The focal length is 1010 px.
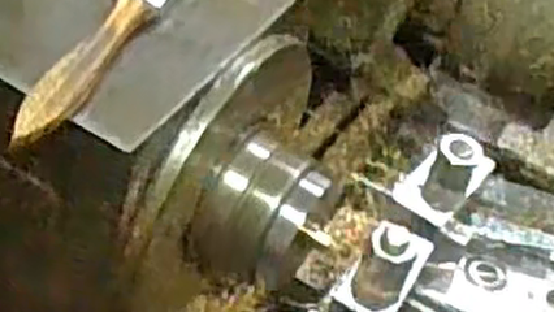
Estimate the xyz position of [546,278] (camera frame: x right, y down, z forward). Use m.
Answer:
(0.129, 0.059, 0.506)

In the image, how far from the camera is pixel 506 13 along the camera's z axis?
688 mm

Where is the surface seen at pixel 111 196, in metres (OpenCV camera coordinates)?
(-0.065, 0.016, 0.394)

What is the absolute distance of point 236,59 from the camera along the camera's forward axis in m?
0.426

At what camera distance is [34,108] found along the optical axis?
36.8 cm

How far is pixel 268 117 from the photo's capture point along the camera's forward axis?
0.477m

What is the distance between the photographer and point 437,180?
18.86 inches

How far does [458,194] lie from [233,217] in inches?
4.33

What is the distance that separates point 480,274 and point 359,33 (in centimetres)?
24.4

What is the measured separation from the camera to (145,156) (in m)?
0.391

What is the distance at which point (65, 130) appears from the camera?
38.3 centimetres

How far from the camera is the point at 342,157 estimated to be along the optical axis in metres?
0.725

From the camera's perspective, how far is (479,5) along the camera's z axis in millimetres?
695

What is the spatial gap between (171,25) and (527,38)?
0.333 metres

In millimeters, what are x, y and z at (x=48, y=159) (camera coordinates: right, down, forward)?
(-91, 1, 398)
